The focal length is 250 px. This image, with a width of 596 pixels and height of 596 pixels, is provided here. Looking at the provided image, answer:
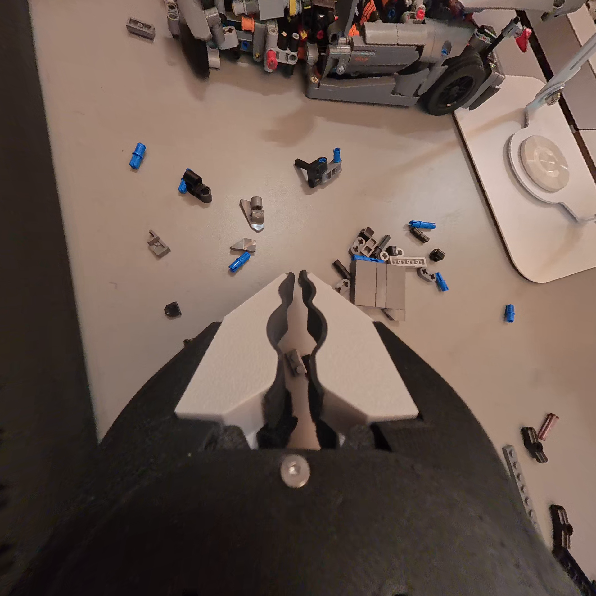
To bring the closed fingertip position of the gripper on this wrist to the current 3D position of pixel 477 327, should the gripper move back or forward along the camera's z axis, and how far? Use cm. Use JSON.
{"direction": "forward", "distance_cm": 5.0}

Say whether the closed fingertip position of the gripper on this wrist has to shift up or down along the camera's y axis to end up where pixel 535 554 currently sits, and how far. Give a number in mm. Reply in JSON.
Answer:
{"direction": "down", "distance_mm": 59}

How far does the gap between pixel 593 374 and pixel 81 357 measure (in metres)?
0.392

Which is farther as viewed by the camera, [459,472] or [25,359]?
[25,359]

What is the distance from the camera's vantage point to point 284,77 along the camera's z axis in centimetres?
20.1

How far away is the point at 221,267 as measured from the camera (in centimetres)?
15.9

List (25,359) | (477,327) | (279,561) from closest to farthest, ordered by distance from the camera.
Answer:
(279,561) < (25,359) < (477,327)

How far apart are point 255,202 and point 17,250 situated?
12.2cm

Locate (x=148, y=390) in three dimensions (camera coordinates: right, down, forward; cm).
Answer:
(-4.1, 2.5, 6.9)

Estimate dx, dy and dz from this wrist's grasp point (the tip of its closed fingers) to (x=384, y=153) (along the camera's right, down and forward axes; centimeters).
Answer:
(7.3, -10.9, 6.2)

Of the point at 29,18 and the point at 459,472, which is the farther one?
the point at 29,18

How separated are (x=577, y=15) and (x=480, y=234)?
0.446 m

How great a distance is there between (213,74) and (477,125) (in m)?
0.249

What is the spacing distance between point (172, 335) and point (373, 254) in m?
0.145

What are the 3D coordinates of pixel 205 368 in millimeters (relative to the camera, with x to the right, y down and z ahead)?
(-28, 21, 75)

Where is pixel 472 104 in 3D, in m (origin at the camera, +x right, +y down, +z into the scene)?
(0.168, -0.186, 0.240)

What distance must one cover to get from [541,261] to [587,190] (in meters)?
0.127

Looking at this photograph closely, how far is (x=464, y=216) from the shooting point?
0.734 ft

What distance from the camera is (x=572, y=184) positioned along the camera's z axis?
265 millimetres

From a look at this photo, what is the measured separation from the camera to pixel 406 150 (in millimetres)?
221

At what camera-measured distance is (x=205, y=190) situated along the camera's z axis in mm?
160

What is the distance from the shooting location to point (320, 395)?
71 mm

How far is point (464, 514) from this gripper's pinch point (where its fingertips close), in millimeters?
124

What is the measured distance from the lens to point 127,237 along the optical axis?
148 mm

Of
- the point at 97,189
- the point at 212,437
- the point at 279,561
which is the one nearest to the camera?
the point at 279,561

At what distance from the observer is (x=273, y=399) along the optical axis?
7.1 cm

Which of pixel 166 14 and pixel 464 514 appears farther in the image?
pixel 166 14
